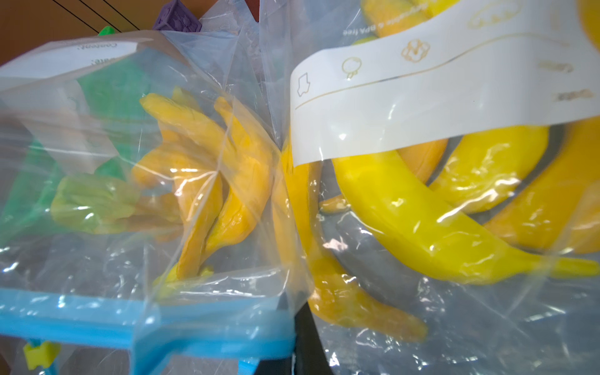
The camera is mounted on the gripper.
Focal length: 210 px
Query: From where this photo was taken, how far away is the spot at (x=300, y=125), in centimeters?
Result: 11.4 centimeters
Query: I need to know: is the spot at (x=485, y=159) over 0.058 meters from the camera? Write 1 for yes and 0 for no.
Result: 1
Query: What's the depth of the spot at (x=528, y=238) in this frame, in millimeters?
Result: 84 millimeters
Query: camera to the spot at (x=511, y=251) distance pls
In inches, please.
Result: 3.2 inches
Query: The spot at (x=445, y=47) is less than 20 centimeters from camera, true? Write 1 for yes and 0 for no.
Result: 1
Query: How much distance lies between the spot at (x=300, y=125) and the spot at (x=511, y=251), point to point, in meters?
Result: 0.103 meters
